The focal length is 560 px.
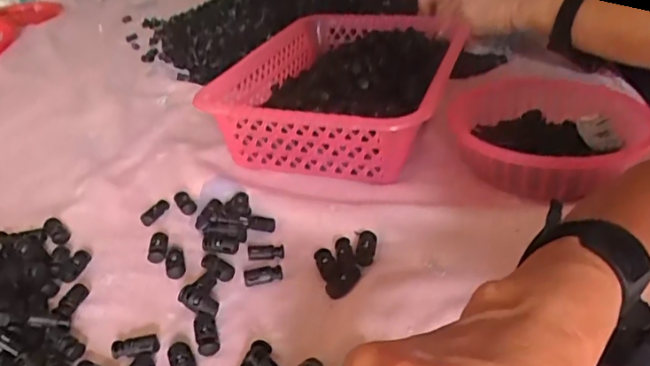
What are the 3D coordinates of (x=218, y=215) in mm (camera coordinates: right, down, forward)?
(-86, 26, 449)

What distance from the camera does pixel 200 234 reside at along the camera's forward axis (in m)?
0.446

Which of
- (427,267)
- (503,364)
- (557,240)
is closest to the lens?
(503,364)

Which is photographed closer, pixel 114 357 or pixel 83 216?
pixel 114 357

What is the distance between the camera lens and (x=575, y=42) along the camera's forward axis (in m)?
0.629

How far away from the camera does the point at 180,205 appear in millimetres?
481

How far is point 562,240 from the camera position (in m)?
0.285

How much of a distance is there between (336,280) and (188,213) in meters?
0.161

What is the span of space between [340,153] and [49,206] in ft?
0.869

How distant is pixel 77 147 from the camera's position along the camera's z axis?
57.9 cm

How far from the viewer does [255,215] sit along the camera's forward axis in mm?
459

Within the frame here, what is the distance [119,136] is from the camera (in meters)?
0.595

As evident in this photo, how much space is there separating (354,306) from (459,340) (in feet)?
0.534

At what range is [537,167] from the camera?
0.434m

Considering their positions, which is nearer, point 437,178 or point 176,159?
point 437,178

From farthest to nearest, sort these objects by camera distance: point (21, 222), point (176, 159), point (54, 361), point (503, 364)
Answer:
point (176, 159) > point (21, 222) > point (54, 361) > point (503, 364)

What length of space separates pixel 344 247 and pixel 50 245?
0.769 feet

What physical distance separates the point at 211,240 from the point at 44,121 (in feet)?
1.096

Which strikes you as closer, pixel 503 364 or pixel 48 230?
pixel 503 364

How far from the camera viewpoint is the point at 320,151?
1.590ft

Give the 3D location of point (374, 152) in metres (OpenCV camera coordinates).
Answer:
(0.041, -0.025, 0.462)

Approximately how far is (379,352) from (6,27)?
0.982 m

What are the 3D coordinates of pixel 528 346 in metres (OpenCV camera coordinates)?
(0.075, 0.061, 0.208)
